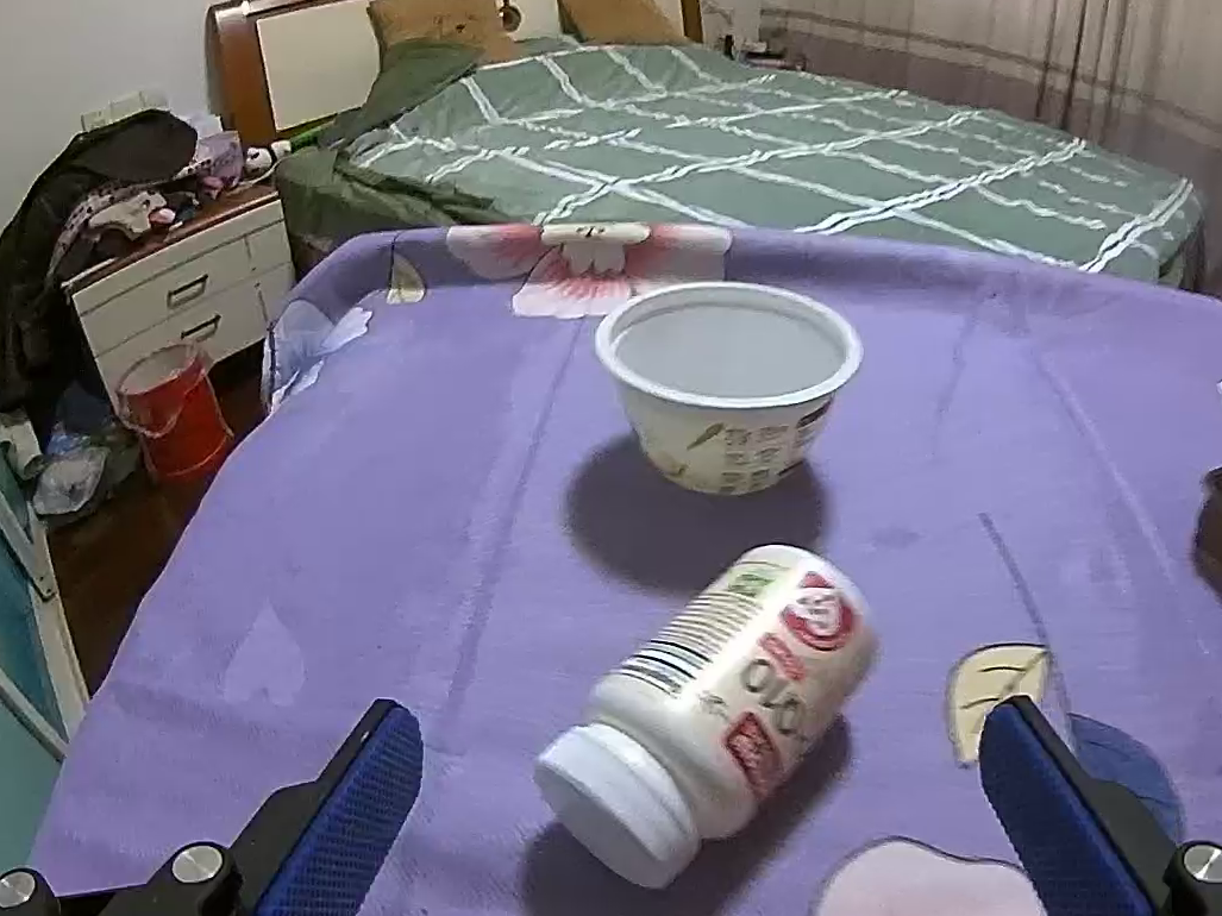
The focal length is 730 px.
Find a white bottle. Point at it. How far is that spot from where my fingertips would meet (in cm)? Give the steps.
Where the fingertips would meet: at (688, 706), depth ≈ 13.1 cm
White bottle: at (715, 711), depth ≈ 15.0 cm
Forward = object depth - fingertip depth = 15.0 - 13.1 = 1.9 cm
Right of the fingertips ≈ 0.6 cm
Down from the fingertips ≈ 0.6 cm
Distance = √(forward² + right² + down²) = √(1.9² + 0.6² + 0.6²) = 2.1 cm
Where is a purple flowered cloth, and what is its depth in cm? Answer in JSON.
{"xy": [414, 564], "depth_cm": 23.9}
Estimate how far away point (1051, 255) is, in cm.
93.4
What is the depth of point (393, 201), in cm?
123.4
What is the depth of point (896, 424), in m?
0.31
